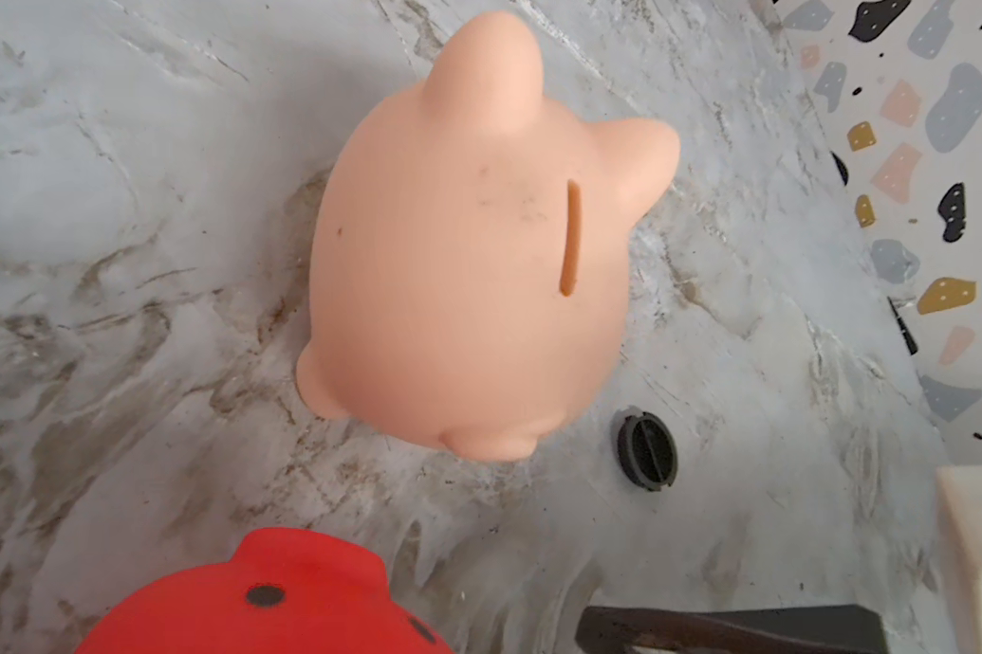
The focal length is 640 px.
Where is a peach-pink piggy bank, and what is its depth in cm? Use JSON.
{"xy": [487, 200], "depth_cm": 16.4}
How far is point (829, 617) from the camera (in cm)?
17.8
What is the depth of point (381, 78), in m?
0.289
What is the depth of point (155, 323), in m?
0.206
